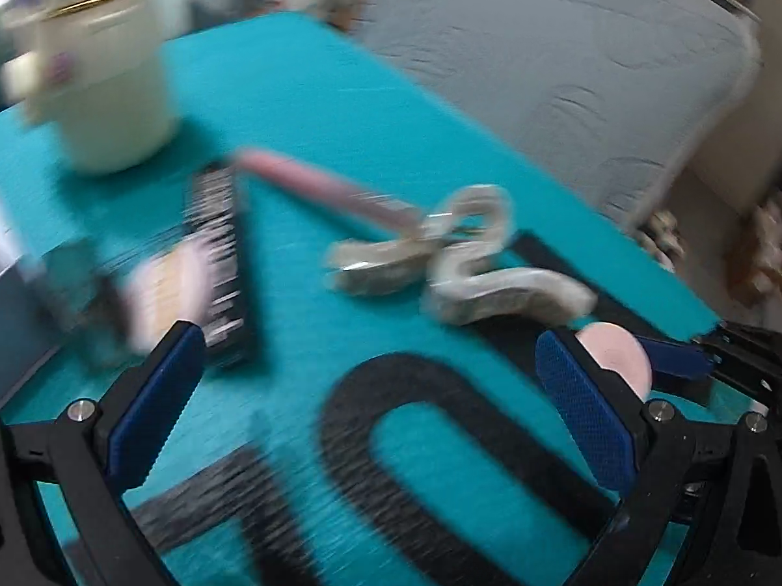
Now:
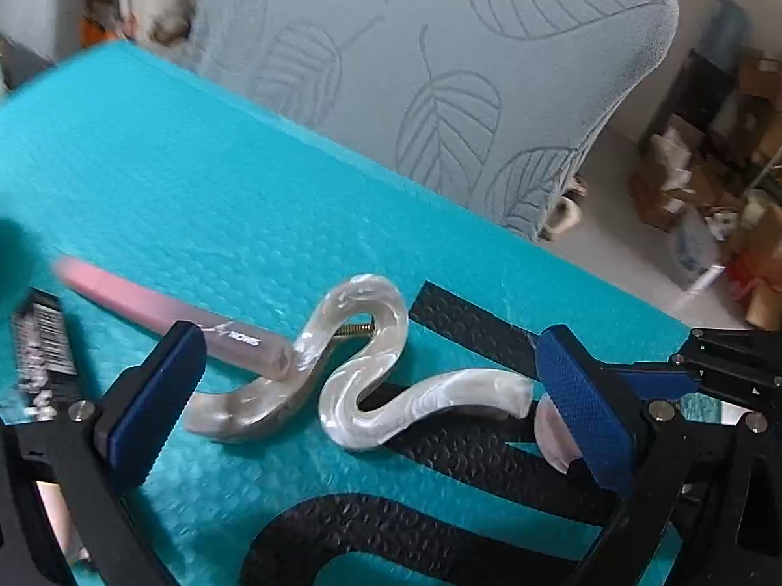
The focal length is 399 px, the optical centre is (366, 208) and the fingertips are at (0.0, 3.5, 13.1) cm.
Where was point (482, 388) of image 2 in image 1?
[556, 285]
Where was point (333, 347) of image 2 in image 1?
[453, 235]
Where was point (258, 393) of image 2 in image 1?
[391, 247]
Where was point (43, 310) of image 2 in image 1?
[221, 174]
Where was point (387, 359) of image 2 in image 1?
[493, 247]
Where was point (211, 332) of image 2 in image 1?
[362, 199]
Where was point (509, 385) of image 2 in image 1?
[575, 291]
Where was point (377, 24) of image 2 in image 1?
[514, 37]
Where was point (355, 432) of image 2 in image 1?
[457, 284]
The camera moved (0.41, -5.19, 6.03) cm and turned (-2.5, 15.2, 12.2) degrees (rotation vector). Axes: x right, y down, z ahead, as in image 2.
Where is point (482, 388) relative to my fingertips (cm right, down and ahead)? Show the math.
Match in image 1: (556, 285)
Lens distortion: too large to triangulate
Depth ≈ 13.3 cm
Right of the camera ≈ 4.3 cm
Down from the camera ≈ 6.7 cm
From the fingertips = (right, down, depth) - fingertips = (4.3, 6.7, 13.3) - (0.0, 3.5, 13.1) = (4.3, 3.2, 0.2) cm
Between the fingers? no
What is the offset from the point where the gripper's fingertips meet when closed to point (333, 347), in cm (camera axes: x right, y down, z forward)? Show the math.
Match in image 1: (453, 235)
Lens distortion: small
Without the rotation = (453, 235) rotated by (2.5, -15.2, -12.2) degrees = (348, 210)
Disparity in y = 210 - 347 = -137 px
Pixels from centre = 210 - 208 = 2 px
Depth = (focal length × move down - pixels from centre × move ahead) / disparity = (399 × (-5.19) - 2 × 6.03) / (-137) = (-2070.81 - 12.06) / (-137) = -2082.87 / (-137) = 15.2 cm
Right of the camera ≈ -1.3 cm
Down from the camera ≈ 5.5 cm
From the fingertips = (right, down, depth) - fingertips = (-1.3, 5.5, 15.2) - (0.0, 3.5, 13.1) = (-1.3, 2.0, 2.1) cm
Between the fingers? no
